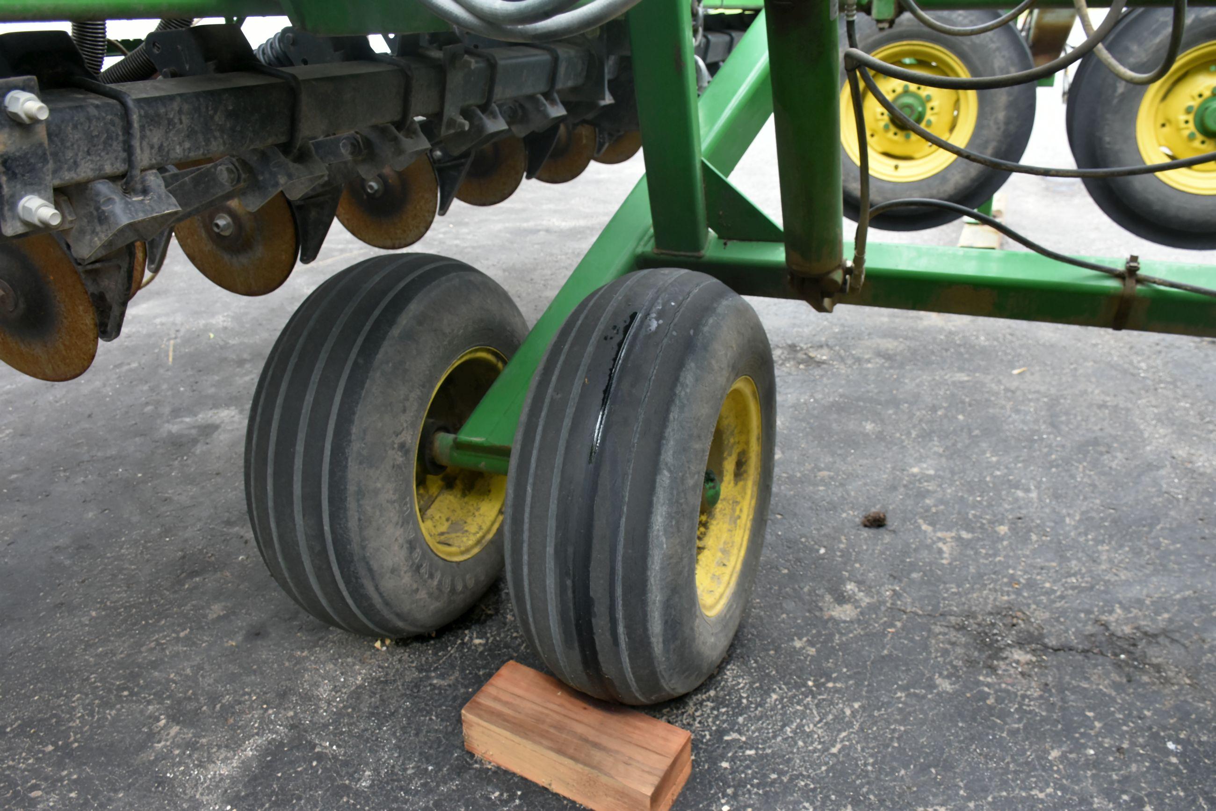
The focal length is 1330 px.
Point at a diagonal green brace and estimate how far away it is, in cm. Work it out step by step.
Location: (621, 246)
Edges: (457, 464), (767, 41)
Apparent size = sqrt((767 - 457)^2 + (464 - 41)^2) = 524 px
Real size: about 111.0 cm
Depth = focal length * real size / apparent size = 1330 * 111.0 / 524 = 281.7 cm
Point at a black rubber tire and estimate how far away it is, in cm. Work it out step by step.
Location: (630, 485)
Edges: (601, 697), (663, 270)
Apparent size = sqrt((663 - 601)^2 + (697 - 270)^2) = 431 px
Real size: about 70.0 cm
Depth = focal length * real size / apparent size = 1330 * 70.0 / 431 = 216.0 cm
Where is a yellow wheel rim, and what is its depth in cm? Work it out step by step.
Location: (728, 496)
Edges: (712, 615), (746, 377)
Apparent size = sqrt((746 - 712)^2 + (615 - 377)^2) = 240 px
Real size: about 46.4 cm
Depth = focal length * real size / apparent size = 1330 * 46.4 / 240 = 257.1 cm
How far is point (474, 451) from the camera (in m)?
2.457
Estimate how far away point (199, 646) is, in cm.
265.0
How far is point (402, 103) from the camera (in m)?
2.277
